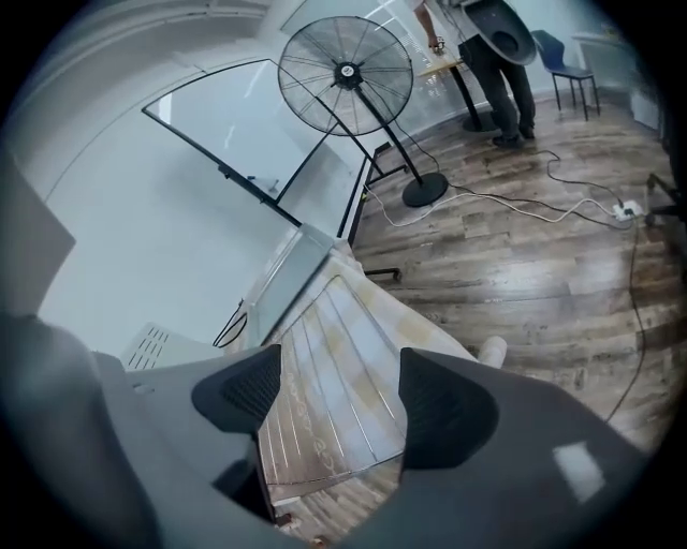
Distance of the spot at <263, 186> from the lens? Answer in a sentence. The distance from the camera to the spot at <263, 186> comes out to 686 mm.
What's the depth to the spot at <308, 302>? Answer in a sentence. The distance from the camera to the spot at <308, 302> comes out to 256 mm.
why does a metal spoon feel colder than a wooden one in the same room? metal conducts heat away from your hand faster than wood does.
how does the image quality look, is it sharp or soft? a bit soft, with fisheye distortion and dark corners
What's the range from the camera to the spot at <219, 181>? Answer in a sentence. The camera is separated from the spot at <219, 181> by 772 mm.
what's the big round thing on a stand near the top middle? a pedestal fan
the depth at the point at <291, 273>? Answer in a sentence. The estimated depth of the point at <291, 273> from the camera is 358 mm.
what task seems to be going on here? hard to tell, an open gripper is reaching toward a covered table
